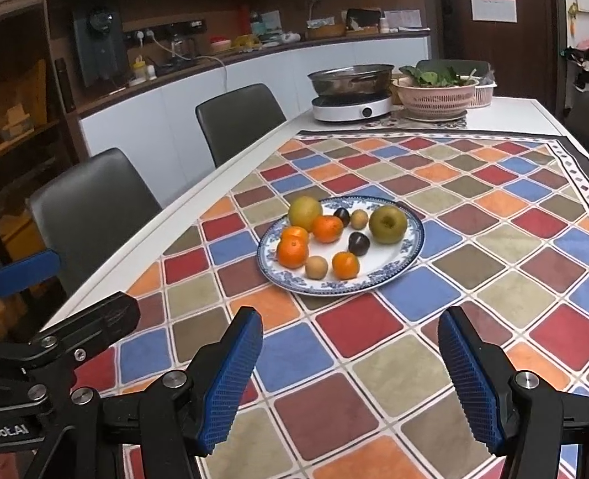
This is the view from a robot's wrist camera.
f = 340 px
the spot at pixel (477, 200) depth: 464 mm
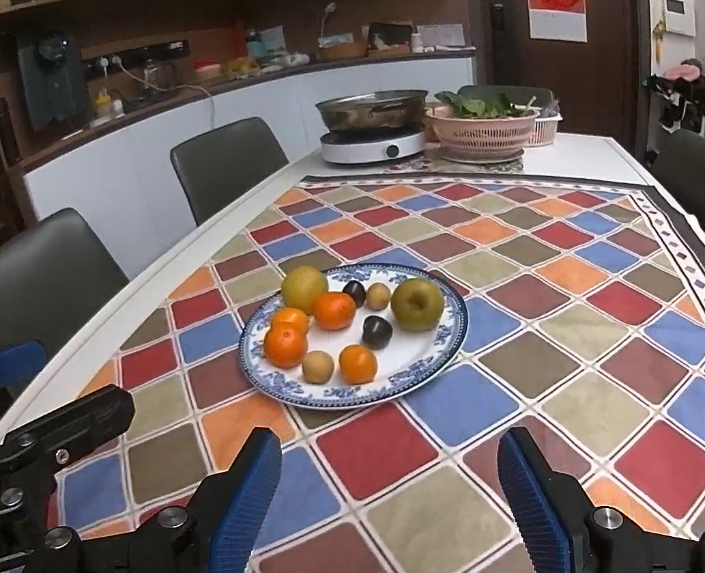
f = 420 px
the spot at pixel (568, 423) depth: 266 mm
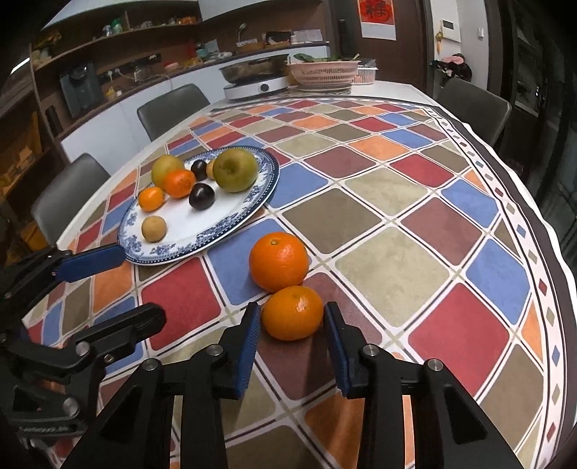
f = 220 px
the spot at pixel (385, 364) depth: 66 mm
